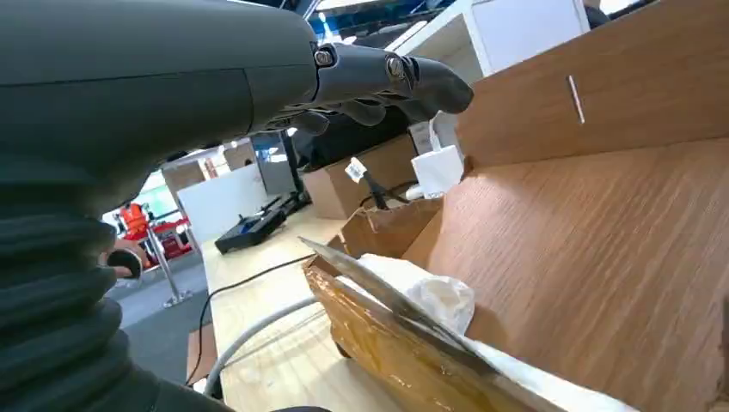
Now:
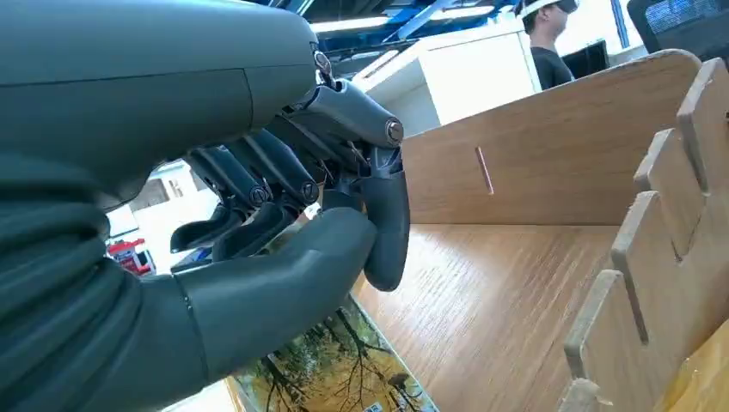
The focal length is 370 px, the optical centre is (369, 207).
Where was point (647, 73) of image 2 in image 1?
out of view
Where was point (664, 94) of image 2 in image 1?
out of view
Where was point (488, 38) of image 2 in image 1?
out of view
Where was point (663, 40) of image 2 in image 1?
out of view
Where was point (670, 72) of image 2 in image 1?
out of view
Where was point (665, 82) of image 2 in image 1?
out of view
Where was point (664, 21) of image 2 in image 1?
out of view
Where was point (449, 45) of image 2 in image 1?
out of view
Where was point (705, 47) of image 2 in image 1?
out of view
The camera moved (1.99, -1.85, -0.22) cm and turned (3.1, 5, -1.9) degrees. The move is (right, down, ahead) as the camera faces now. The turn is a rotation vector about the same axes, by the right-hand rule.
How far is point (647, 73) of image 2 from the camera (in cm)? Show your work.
In image 1: out of view, so can't triangulate
Estimated depth ≈ 12.5 cm
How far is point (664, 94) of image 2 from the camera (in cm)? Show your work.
In image 1: out of view, so can't triangulate
Estimated depth ≈ 12.4 cm
